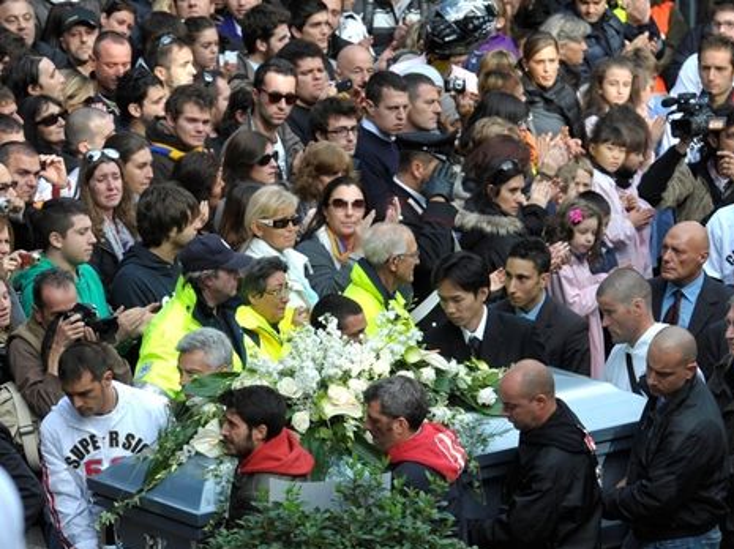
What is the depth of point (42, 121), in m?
22.78
